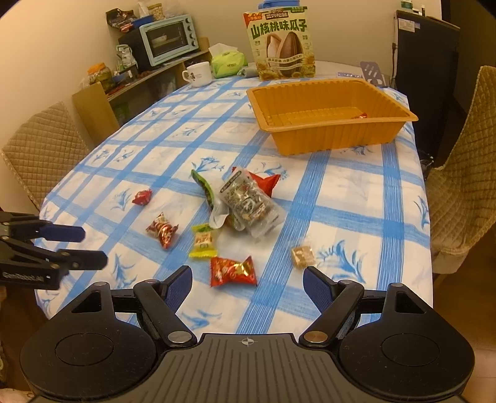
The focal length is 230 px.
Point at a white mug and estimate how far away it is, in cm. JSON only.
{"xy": [197, 74], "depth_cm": 71.3}
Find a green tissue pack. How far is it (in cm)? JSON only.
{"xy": [228, 63], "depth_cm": 76.3}
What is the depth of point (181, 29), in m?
1.171
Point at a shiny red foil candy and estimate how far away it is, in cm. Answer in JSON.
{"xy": [233, 271], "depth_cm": 22.5}
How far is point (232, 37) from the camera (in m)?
1.236
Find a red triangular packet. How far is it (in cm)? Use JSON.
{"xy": [265, 181], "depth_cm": 28.7}
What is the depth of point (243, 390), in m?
0.039
